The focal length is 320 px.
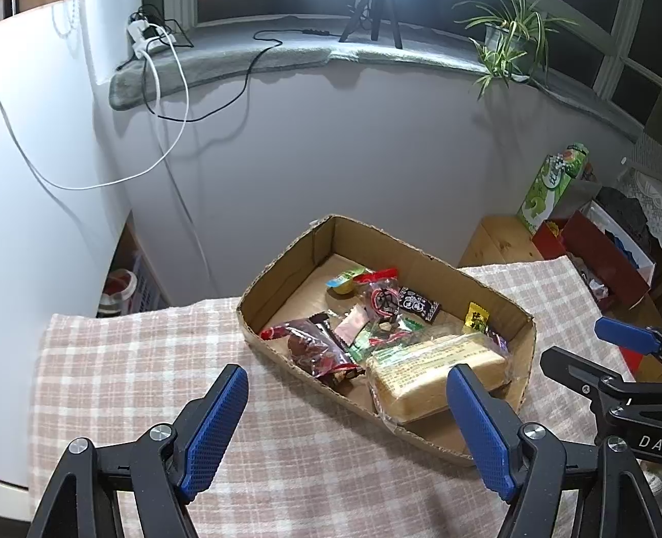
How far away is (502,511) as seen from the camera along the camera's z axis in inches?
7.80

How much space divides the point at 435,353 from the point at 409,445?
0.313 ft

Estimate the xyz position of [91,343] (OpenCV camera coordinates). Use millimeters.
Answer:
(-286, 83, 285)

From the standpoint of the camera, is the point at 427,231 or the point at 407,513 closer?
the point at 407,513

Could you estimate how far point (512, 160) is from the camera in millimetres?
721

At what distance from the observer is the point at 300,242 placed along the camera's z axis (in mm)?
325

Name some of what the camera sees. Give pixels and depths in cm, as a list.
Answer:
- checked tablecloth [124, 379]: 26.7 cm
- shallow cardboard box [282, 272]: 31.7 cm
- red packet [313, 349]: 24.6 cm
- wrapped bread loaf [430, 374]: 21.8 cm

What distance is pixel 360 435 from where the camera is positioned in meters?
0.257

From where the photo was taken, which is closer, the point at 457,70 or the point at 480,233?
the point at 457,70

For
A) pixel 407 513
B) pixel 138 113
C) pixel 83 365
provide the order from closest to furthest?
pixel 407 513 < pixel 83 365 < pixel 138 113

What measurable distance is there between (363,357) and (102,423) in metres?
0.287

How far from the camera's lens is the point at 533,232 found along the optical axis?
32.35 inches

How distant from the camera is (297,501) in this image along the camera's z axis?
21.4 cm

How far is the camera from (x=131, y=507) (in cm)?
18.2

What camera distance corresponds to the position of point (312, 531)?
19.5 cm

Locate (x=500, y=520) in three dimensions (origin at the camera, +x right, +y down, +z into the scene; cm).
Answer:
(15.7, 23.6, 19.2)

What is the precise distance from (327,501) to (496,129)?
804 mm

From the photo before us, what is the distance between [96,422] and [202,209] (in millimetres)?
548
